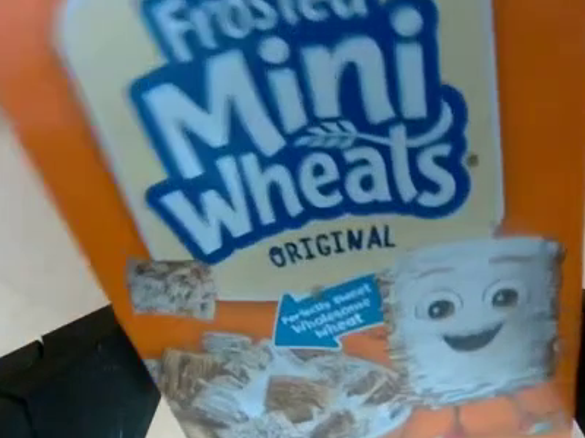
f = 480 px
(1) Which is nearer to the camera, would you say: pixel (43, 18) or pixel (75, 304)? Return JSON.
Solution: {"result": "pixel (43, 18)"}
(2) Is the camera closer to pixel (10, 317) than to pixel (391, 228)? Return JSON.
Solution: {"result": false}
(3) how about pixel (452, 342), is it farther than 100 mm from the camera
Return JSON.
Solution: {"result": false}
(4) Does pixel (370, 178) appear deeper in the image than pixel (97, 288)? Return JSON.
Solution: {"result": false}
